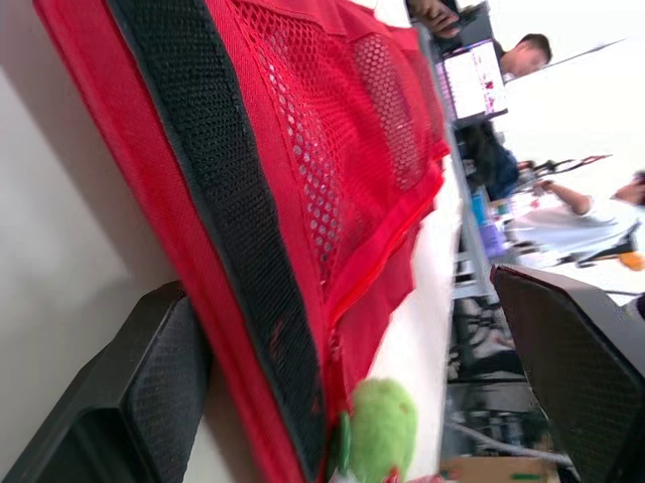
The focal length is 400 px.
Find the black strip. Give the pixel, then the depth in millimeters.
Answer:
(223, 201), 81 millimeters

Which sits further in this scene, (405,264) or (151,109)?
(405,264)

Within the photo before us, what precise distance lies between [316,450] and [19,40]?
10.9cm

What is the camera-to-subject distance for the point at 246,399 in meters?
0.084

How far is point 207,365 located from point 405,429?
7.8cm

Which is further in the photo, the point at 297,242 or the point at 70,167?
the point at 297,242

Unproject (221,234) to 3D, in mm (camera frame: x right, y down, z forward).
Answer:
(-21, -2, 80)

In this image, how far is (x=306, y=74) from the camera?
146mm

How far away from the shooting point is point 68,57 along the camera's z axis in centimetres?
6.6

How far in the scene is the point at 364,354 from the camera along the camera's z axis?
0.165 metres

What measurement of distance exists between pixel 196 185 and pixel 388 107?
16.5 centimetres

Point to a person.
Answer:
(524, 51)

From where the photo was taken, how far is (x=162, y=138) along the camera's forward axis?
0.238 feet

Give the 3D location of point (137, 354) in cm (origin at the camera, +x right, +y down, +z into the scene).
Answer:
(-3.0, 1.7, 6.3)

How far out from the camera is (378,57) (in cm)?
20.9

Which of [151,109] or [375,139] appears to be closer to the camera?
[151,109]

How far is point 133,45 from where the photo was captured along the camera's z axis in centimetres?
6.8

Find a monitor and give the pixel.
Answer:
(474, 85)

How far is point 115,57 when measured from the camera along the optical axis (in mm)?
67

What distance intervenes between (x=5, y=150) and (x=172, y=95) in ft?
0.094
